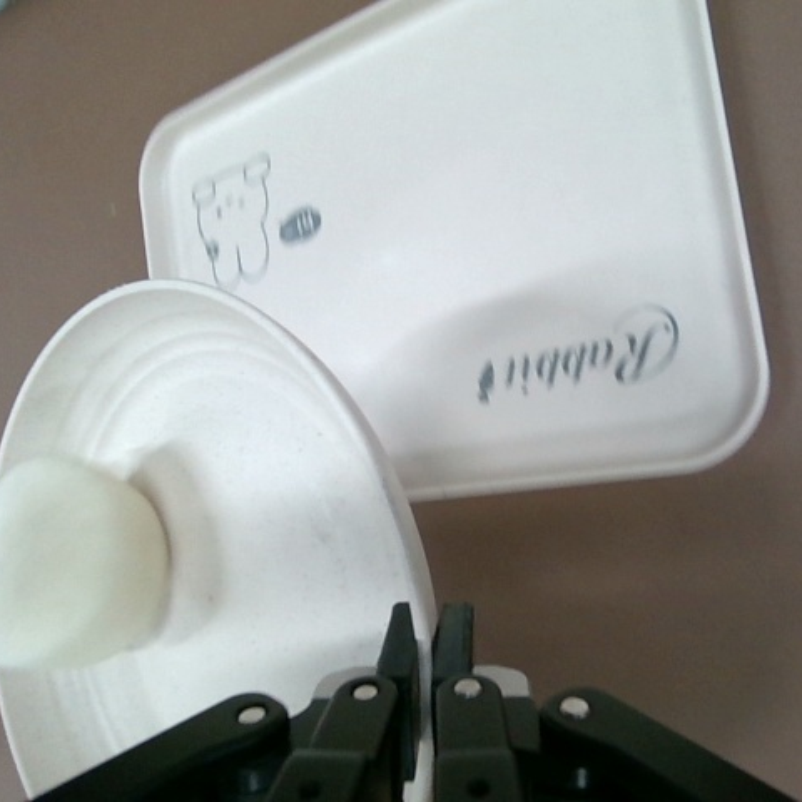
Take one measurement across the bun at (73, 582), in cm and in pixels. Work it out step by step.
True size ≈ 6.9 cm
Opposite edges: (64, 669), (86, 463)
Size in pixels = √((86 - 64)² + (669 - 463)²) = 207 px
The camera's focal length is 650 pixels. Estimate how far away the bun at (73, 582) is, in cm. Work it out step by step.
Distance from the camera = focal length · true size / size in pixels = 650 · 6.9 / 207 = 21.7 cm
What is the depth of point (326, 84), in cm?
31.6
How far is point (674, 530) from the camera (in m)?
0.245
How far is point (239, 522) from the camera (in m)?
0.212
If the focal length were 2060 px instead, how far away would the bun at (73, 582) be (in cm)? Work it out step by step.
Distance from the camera = focal length · true size / size in pixels = 2060 · 6.9 / 207 = 68.7 cm
